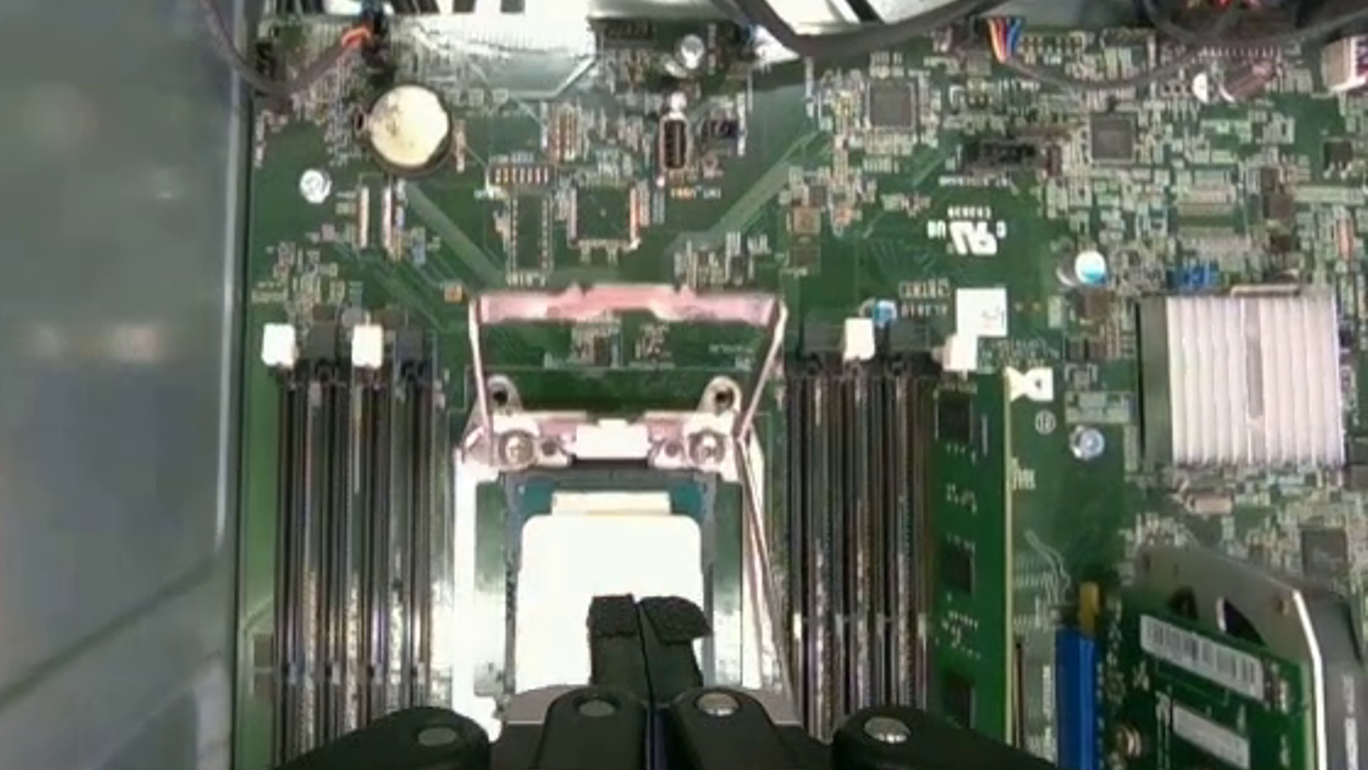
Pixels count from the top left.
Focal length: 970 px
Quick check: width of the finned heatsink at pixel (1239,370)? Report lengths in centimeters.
4.9 centimeters
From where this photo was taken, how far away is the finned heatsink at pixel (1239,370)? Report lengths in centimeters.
23.7 centimeters
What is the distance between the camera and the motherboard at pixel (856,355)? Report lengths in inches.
9.0 inches
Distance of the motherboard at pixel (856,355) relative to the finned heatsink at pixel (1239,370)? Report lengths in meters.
0.098 meters
